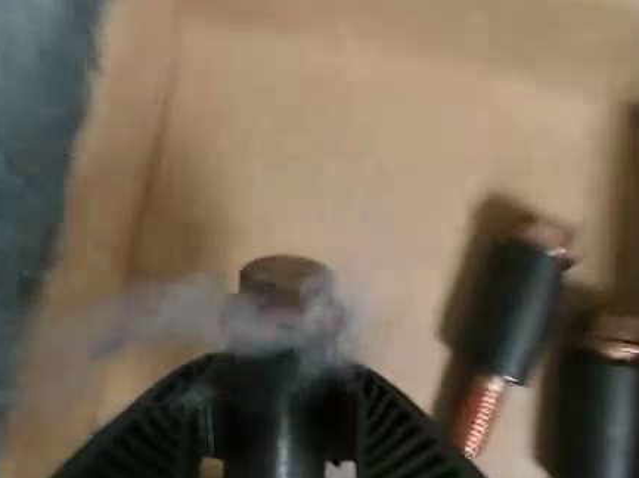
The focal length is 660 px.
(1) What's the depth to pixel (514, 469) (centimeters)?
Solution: approximately 17.8 cm
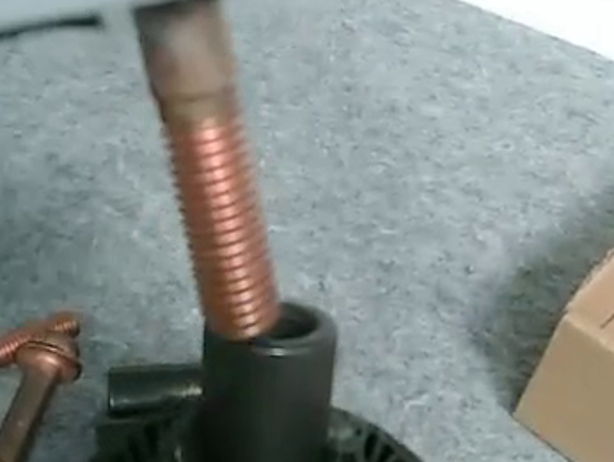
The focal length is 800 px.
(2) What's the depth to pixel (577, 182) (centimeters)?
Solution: approximately 36.6 cm
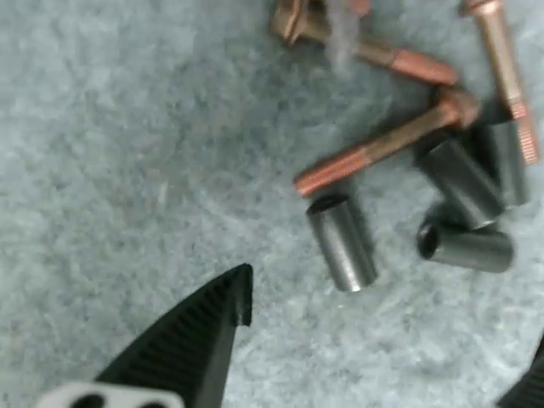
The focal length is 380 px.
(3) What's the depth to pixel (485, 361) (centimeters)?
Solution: approximately 17.7 cm
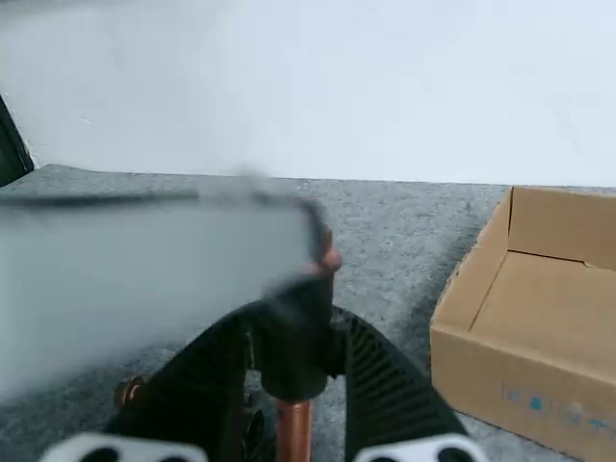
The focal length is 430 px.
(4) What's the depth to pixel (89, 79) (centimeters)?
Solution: approximately 53.6 cm
